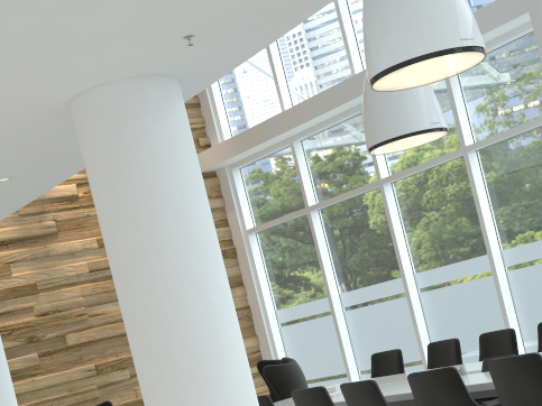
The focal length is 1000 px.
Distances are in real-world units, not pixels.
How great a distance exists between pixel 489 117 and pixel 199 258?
7806mm

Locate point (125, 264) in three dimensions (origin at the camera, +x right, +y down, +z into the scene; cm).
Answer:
(-83, 35, 569)

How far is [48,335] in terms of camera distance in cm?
1443

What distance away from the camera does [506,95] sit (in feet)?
40.9

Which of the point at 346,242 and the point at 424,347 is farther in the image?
the point at 346,242

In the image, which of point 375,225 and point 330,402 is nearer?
point 330,402

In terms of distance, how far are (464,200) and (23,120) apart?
26.6 ft

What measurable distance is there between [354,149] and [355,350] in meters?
3.03

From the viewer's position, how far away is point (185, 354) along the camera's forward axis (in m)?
5.55

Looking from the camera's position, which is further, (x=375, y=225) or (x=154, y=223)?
(x=375, y=225)

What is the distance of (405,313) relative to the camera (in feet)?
46.4

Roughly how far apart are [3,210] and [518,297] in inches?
266

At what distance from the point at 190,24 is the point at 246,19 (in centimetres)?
31

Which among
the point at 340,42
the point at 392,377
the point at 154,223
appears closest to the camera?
the point at 154,223

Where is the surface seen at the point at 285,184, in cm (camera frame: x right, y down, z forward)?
(23, -28, 1582)

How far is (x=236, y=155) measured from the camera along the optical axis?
51.8 feet

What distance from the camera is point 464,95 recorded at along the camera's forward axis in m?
13.0

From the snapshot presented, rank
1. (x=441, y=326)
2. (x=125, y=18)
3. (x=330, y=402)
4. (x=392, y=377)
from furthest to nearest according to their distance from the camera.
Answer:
1. (x=441, y=326)
2. (x=392, y=377)
3. (x=330, y=402)
4. (x=125, y=18)

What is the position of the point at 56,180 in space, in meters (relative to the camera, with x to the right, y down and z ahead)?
(-1.71, -0.17, 8.09)

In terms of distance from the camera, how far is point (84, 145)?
5.86 meters

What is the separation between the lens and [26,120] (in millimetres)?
6121

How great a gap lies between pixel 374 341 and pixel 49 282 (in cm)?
487

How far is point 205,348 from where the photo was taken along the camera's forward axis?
5.58 metres
